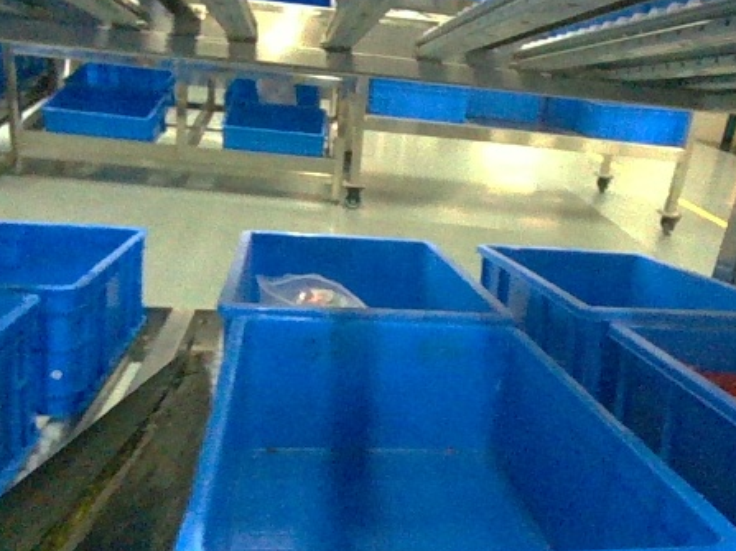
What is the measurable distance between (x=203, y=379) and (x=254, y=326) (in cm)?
64.9

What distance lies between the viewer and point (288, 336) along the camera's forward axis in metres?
0.744

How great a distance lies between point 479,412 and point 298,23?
70.4 cm

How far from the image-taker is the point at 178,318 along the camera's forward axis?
1163 mm

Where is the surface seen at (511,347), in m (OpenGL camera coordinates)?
(0.167, -0.084, -0.763)

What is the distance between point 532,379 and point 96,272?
562mm

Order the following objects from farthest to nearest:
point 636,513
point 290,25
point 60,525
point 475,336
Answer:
point 290,25
point 475,336
point 636,513
point 60,525

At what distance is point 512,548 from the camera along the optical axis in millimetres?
643

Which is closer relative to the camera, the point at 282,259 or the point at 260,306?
the point at 260,306

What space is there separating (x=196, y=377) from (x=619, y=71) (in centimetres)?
110.0

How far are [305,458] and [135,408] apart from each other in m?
0.709

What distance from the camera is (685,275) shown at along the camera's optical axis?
1092 mm

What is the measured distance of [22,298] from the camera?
0.755 m

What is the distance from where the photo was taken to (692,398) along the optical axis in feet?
2.110

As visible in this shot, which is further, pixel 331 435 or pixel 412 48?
pixel 412 48

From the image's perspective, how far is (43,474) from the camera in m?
0.076

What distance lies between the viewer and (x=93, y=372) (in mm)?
883

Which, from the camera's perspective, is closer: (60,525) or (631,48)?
(60,525)

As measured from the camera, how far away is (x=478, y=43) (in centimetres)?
90.1

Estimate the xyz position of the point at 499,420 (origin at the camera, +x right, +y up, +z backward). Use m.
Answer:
(0.157, -0.172, -0.781)

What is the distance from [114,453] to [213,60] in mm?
1096

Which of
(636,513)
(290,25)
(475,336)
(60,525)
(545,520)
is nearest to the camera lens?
(60,525)

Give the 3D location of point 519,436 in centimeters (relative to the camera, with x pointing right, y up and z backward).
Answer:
(16.7, -17.7, -72.1)
